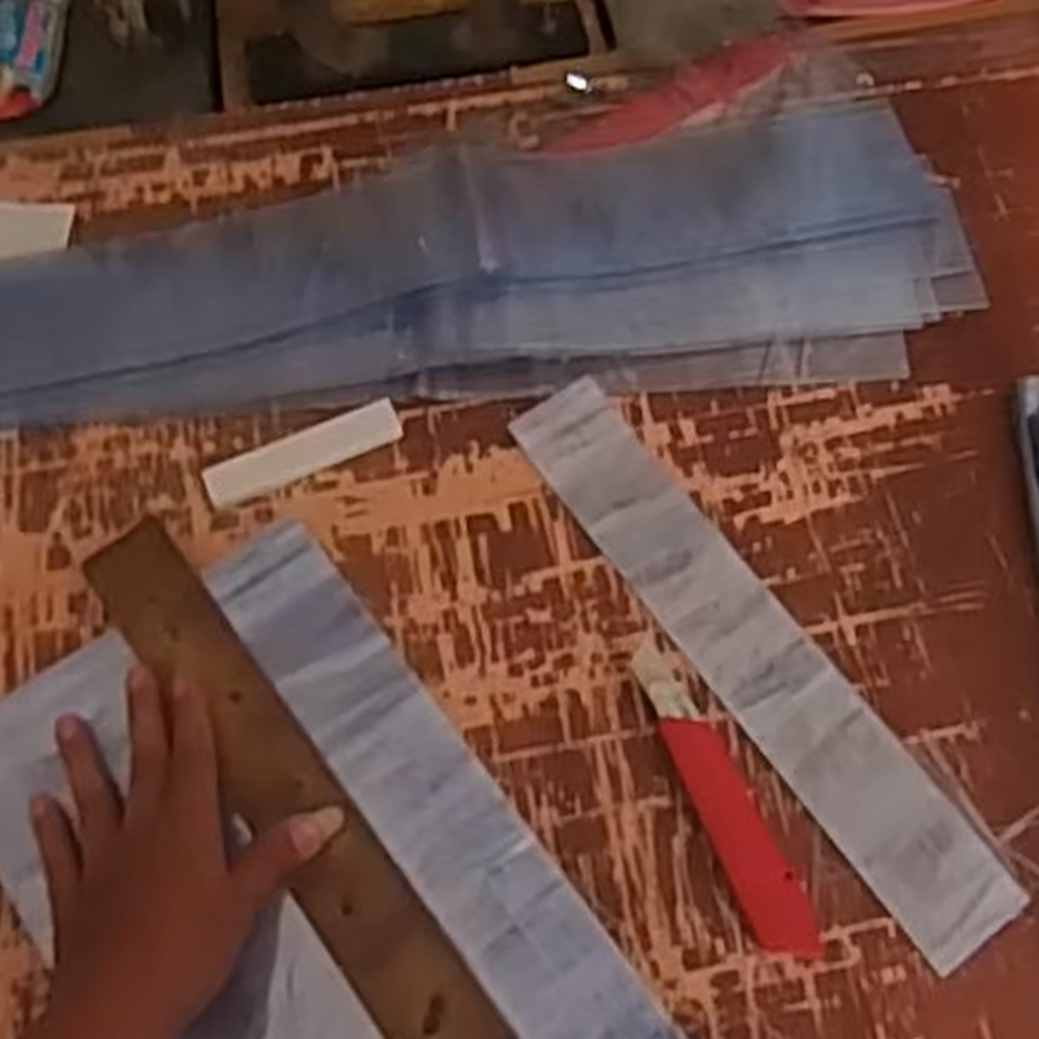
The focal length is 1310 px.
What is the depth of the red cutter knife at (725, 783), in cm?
66.7
